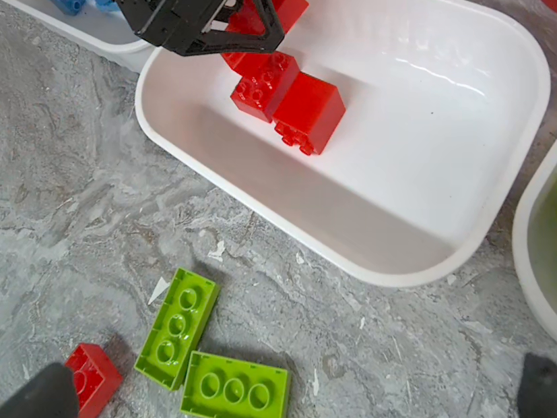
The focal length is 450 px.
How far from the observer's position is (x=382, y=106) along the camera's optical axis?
0.321 meters

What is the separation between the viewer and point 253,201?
10.32 inches

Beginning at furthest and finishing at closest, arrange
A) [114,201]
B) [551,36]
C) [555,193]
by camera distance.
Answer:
[114,201] → [551,36] → [555,193]

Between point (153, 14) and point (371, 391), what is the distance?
22.6cm

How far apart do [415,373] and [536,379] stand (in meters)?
0.188

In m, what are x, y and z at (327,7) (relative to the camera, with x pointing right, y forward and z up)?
(0.038, 0.329, 0.146)

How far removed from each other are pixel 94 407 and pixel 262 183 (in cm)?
17.1

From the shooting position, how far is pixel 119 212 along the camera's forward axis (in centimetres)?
37.3

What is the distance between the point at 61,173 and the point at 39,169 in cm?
2.7

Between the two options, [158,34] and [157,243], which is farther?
[157,243]

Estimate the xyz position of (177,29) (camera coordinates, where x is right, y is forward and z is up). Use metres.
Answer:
(-0.052, 0.222, 0.086)

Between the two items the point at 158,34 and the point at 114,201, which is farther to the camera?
the point at 114,201

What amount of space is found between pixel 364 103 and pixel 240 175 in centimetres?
10.5

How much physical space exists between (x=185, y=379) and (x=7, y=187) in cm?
24.6

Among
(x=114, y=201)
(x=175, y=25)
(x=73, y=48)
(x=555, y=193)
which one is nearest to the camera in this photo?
(x=175, y=25)

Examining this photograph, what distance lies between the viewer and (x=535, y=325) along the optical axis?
25.8cm

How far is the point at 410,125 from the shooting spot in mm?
310

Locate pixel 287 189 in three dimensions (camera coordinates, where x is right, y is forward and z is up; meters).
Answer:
(0.007, 0.325, 0.015)

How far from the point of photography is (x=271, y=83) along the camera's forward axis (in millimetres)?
328

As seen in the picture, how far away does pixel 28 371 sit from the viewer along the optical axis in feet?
1.171

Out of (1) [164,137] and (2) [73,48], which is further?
(2) [73,48]

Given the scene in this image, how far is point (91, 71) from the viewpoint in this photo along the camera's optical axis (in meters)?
0.436

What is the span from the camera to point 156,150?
38.1 centimetres
